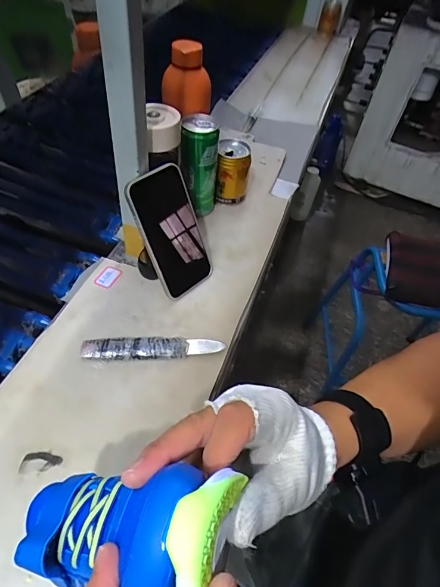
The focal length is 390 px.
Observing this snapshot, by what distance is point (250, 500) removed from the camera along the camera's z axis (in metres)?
0.211

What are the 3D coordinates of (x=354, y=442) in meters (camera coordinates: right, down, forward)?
(0.110, 0.122, 0.318)

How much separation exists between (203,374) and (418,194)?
5.828 ft

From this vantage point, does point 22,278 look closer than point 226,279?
No

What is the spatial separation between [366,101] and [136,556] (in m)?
2.284

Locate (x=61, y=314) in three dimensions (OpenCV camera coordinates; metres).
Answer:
(-0.202, 0.027, 0.494)

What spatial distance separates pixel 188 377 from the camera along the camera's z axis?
455mm

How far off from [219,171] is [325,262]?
3.797 ft

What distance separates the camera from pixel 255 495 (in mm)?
215

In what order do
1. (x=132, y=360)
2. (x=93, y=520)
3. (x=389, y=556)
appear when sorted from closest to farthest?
(x=93, y=520) → (x=389, y=556) → (x=132, y=360)

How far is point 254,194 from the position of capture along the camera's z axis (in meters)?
0.678

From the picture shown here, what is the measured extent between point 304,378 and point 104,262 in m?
0.898

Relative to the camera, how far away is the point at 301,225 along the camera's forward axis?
1724mm

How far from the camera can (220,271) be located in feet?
1.825

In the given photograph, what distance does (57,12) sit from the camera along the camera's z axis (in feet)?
4.151

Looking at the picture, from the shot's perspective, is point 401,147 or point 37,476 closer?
point 37,476

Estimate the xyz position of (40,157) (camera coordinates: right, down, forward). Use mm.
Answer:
(-392, -297, 849)

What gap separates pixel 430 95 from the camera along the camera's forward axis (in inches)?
64.31

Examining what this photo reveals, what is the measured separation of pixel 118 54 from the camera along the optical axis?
1.176ft

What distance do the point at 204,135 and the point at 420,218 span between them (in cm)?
163.3

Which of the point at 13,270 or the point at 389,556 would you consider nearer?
the point at 389,556

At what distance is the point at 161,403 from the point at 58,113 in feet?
2.531

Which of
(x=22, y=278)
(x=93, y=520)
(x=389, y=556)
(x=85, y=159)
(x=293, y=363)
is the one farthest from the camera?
(x=293, y=363)
